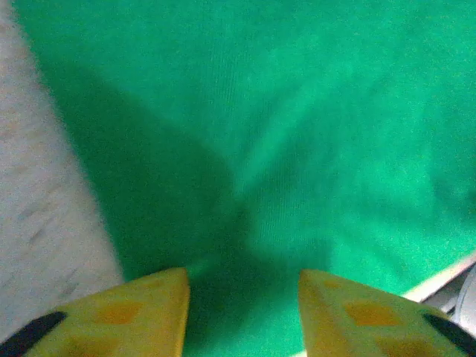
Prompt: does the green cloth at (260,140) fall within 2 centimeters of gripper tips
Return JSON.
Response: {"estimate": false}

